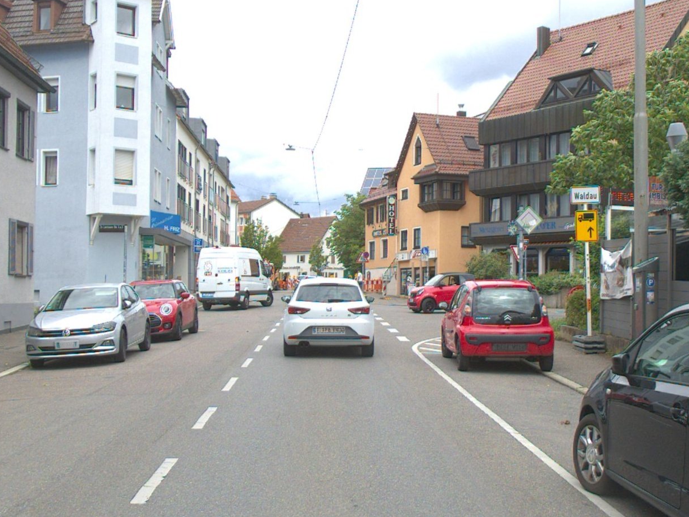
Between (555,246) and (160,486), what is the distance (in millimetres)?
42608

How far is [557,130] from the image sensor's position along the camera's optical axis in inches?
1874

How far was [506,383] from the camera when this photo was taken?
13.5 metres

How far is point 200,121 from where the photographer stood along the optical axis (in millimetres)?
72804

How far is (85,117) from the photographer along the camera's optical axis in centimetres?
3957

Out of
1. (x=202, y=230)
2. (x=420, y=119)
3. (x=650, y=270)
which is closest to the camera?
(x=650, y=270)

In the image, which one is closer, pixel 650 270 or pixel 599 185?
pixel 650 270

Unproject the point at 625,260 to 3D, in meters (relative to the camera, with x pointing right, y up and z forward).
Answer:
(5.34, -0.03, 17.25)

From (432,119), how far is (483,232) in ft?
42.0

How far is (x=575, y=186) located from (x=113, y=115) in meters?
25.6

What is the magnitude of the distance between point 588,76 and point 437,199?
13708 mm

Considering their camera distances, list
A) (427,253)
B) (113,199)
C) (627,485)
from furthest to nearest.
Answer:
(427,253)
(113,199)
(627,485)

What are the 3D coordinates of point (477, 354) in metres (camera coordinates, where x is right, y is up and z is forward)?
(2.20, -1.50, 14.94)

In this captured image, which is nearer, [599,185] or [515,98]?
[599,185]

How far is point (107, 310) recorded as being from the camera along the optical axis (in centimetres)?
1685

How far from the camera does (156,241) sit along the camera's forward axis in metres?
41.5

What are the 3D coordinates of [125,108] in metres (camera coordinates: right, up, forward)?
(-10.61, 6.91, 44.14)

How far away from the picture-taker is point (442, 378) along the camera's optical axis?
45.0 feet

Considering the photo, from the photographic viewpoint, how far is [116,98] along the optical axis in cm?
3882

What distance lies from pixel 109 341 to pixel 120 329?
317 millimetres

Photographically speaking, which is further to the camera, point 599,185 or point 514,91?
point 514,91

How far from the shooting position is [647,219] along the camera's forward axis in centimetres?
1558

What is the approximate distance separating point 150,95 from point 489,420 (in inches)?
1284
